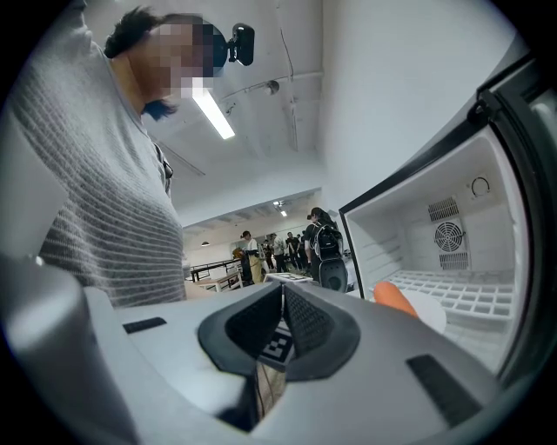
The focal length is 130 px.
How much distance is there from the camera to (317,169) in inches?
107.41

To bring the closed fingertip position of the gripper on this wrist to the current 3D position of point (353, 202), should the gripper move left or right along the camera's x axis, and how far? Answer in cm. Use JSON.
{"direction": "right", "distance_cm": 20.5}

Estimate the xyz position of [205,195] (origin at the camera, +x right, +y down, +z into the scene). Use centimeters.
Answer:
(-192.8, -63.6, 310.1)

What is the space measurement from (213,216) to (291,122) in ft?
8.766

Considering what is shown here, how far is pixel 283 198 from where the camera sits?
110.97 inches

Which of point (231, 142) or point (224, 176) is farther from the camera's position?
point (224, 176)

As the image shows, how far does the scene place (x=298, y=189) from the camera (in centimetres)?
274.7

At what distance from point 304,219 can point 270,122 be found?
125.35 inches

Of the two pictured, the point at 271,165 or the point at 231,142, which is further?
the point at 271,165

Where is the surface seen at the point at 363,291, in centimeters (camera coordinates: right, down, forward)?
(25.1, 21.8, 33.1)

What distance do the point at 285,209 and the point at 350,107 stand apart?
12.191 ft

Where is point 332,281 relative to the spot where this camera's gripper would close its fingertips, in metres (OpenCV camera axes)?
(0.608, 0.668, 1.293)

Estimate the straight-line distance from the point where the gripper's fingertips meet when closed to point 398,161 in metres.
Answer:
1.245

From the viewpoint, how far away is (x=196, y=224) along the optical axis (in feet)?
10.139

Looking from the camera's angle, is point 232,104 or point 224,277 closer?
point 232,104

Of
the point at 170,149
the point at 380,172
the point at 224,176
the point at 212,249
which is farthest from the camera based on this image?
the point at 212,249

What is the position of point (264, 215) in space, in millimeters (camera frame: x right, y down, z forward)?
(-597, -136, 4747)

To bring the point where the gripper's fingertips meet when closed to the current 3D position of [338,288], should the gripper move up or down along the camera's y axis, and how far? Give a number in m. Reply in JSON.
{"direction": "down", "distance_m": 0.756}

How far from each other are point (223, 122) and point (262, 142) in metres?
1.271

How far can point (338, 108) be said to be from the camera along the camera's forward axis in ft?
4.196

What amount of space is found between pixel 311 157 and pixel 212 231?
14.153 ft

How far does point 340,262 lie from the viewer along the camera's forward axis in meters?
1.446

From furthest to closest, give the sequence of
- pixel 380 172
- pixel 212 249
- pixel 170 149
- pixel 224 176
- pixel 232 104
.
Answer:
pixel 212 249 > pixel 224 176 > pixel 170 149 > pixel 232 104 > pixel 380 172

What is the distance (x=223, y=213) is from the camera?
116.37 inches

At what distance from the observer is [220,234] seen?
4.720 m

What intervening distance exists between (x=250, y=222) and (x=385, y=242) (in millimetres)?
4655

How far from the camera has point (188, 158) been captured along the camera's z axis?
2472mm
